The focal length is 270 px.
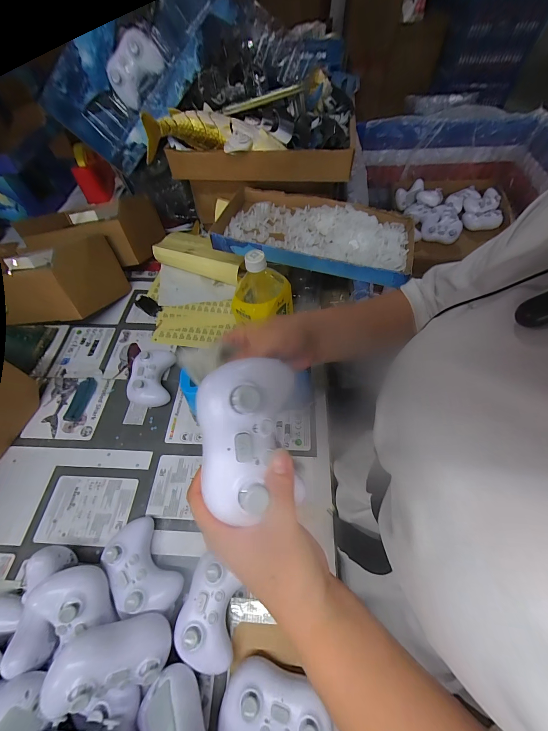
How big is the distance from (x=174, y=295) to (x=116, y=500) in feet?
1.432

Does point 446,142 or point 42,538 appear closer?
point 42,538

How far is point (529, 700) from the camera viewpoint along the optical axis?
101 mm

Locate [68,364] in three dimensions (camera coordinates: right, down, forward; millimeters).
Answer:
(-423, -1, 565)

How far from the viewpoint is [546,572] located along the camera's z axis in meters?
0.106

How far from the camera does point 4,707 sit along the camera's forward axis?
9.88 inches

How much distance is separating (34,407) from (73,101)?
0.695m

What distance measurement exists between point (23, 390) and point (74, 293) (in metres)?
0.201

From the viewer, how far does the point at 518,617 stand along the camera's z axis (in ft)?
0.351

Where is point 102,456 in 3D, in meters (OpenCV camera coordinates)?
(-0.285, 0.151, 0.454)

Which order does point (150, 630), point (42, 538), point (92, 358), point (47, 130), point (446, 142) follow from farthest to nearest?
1. point (446, 142)
2. point (47, 130)
3. point (92, 358)
4. point (42, 538)
5. point (150, 630)

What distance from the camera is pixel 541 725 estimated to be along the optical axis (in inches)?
3.88

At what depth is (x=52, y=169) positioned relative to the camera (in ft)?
2.802

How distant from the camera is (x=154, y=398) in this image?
48.6 cm

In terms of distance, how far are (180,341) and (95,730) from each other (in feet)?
1.661

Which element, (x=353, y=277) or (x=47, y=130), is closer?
(x=353, y=277)

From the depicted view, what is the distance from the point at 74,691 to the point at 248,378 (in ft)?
1.107

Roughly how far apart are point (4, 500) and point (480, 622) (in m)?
0.608

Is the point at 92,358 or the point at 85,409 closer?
the point at 85,409

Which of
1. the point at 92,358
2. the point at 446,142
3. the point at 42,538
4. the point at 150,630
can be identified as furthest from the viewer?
the point at 446,142

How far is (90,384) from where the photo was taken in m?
0.528

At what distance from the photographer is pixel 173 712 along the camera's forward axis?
258 millimetres

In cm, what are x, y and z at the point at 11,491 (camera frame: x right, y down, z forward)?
(-41.7, 20.0, 43.6)
